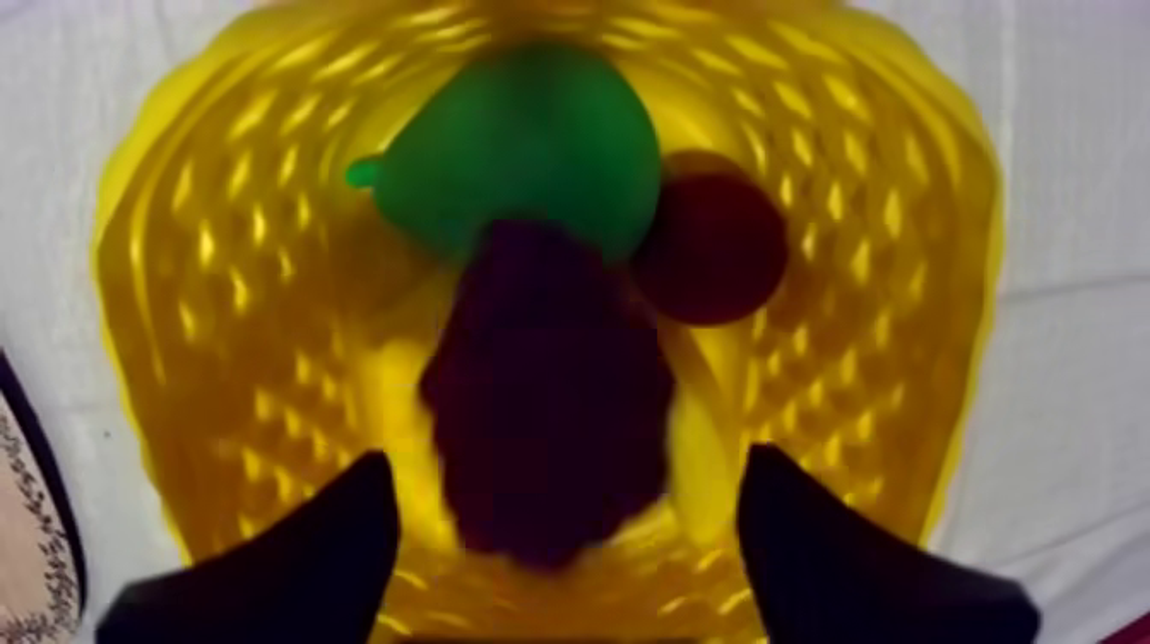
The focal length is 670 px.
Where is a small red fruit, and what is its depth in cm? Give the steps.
Pixel: (711, 240)
Endpoints: (685, 322), (746, 177)
Size in pixels = √((746 - 685)² + (322 - 177)²) = 157 px
Actual size ≈ 4.7 cm
Depth = focal length × actual size / size in pixels = 670 × 4.7 / 157 = 20.1 cm
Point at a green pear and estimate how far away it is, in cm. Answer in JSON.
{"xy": [521, 144], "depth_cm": 15.9}
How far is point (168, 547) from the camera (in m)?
0.25
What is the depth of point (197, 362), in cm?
12.9
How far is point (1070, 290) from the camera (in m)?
0.24
